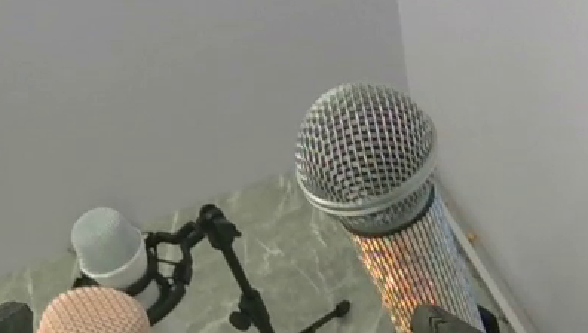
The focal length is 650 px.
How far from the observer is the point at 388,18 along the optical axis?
33.33 inches

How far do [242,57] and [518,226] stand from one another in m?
0.387

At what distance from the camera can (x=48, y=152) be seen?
835 mm

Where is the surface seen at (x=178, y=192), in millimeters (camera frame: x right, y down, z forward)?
(-168, 39, 924)

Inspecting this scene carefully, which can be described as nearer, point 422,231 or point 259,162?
point 422,231

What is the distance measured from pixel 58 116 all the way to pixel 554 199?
1.907ft

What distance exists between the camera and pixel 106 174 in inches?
34.47

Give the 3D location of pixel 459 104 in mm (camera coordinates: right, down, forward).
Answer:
(180, -66, 737)

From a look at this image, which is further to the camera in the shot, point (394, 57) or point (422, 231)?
point (394, 57)

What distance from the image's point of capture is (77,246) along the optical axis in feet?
1.455

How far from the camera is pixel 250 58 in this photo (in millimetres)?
829

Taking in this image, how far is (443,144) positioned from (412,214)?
2.016 feet

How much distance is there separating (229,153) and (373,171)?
691 mm

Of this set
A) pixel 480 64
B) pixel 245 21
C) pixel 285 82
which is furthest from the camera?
pixel 285 82

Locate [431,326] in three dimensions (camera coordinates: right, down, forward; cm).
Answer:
(2.7, 3.2, 12.9)

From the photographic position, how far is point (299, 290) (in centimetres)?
78.5

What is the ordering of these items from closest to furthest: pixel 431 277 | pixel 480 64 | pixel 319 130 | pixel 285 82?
pixel 319 130, pixel 431 277, pixel 480 64, pixel 285 82

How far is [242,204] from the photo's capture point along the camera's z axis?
36.38 inches

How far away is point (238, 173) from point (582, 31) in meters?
0.553

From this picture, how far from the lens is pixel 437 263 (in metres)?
0.261

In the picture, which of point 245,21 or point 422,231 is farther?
point 245,21

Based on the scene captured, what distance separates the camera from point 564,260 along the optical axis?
59.6 cm

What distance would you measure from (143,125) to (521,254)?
48.8 centimetres
